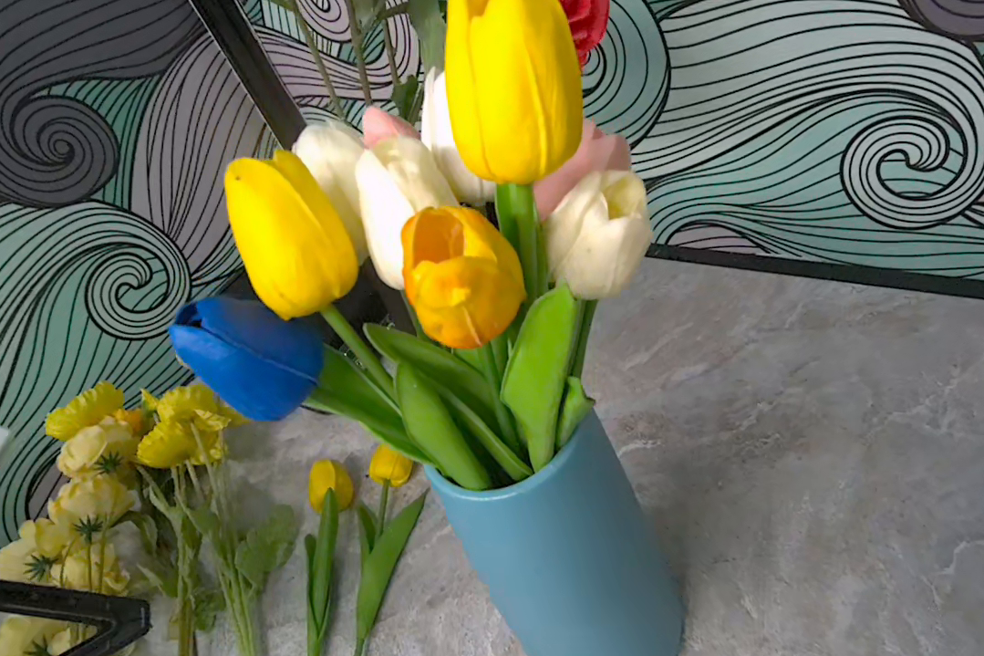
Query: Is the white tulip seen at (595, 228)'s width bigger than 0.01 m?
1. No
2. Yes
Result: 2. Yes
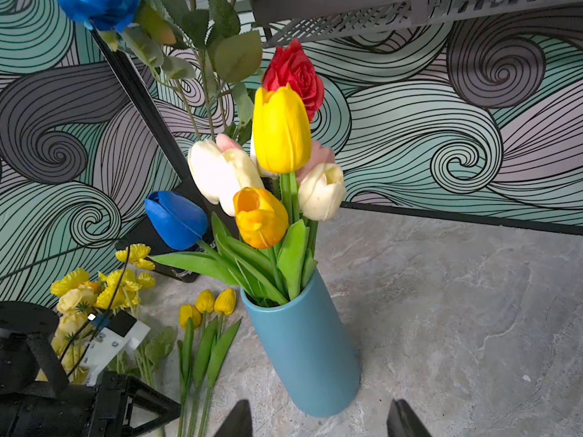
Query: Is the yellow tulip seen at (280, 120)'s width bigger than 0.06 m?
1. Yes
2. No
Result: 2. No
